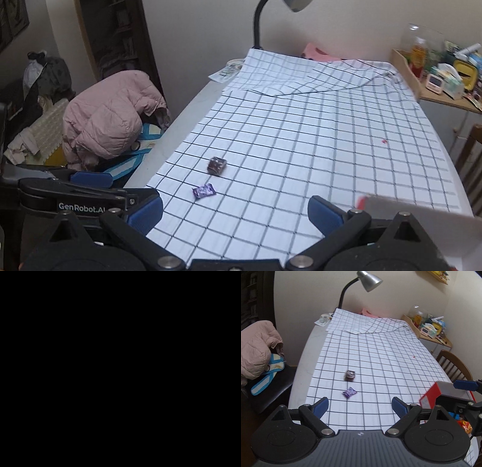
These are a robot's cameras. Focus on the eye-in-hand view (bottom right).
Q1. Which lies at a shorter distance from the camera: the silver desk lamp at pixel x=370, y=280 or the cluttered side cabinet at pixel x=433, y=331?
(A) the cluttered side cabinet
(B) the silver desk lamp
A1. (B)

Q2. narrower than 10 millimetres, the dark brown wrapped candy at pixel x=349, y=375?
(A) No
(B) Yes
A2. (A)

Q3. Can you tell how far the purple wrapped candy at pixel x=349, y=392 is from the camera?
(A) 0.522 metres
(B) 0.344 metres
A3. (B)

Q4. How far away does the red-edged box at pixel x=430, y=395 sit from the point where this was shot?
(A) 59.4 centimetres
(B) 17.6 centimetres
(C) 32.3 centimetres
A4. (C)

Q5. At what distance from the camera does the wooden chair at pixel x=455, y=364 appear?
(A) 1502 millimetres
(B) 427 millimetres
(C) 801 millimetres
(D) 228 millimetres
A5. (C)

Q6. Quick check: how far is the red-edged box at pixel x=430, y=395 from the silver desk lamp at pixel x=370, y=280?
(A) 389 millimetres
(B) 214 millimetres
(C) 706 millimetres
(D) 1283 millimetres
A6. (C)

